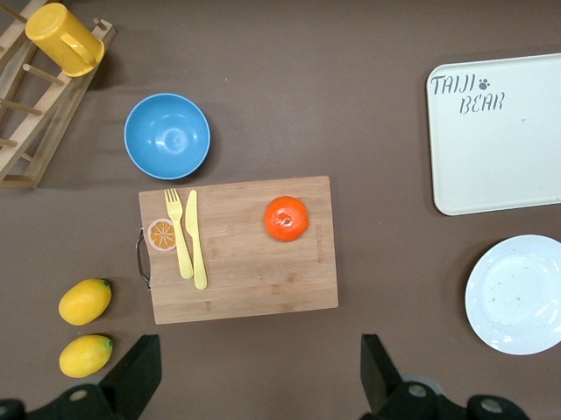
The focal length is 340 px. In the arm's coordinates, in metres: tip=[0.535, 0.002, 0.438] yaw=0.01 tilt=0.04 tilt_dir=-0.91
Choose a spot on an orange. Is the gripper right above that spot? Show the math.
Orange: at (285, 219)
Where the gripper would land: (270, 223)
Gap right in the image ≈ 0.023 m
Gap up in the image ≈ 0.008 m
Image right, in the arm's axes = (cos(yaw), sin(yaw)) = (cos(0.01), sin(0.01)) = (1.000, 0.010)
Image up, in the arm's axes = (-sin(yaw), cos(yaw)) = (-0.010, 1.000)
Move = gap right × image right + gap up × image up = 0.023 × (1.000, 0.010) + 0.008 × (-0.010, 1.000) = (0.023, 0.008) m
Target = tip + move = (0.535, 0.002) + (0.023, 0.008) = (0.558, 0.010) m
Length of the move = √(0.023² + 0.008²) = 0.024 m
Lined up (within 0.02 m)? 0.024 ≥ 0.02, so no
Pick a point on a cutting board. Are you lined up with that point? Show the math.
Cutting board: at (259, 275)
Where the gripper would land: (270, 223)
Gap right in the image ≈ -0.022 m
Gap up in the image ≈ -0.099 m
Image right, in the arm's axes = (cos(yaw), sin(yaw)) = (cos(0.01), sin(0.01)) = (1.000, 0.010)
Image up, in the arm's axes = (-sin(yaw), cos(yaw)) = (-0.010, 1.000)
Move = gap right × image right + gap up × image up = -0.022 × (1.000, 0.010) + (-0.099) × (-0.010, 1.000) = (-0.021, -0.099) m
Target = tip + move = (0.535, 0.002) + (-0.021, -0.099) = (0.514, -0.097) m
Length of the move = √((-0.021)² + (-0.099)²) = 0.101 m
Lined up (within 0.02 m)? 0.101 ≥ 0.02, so no
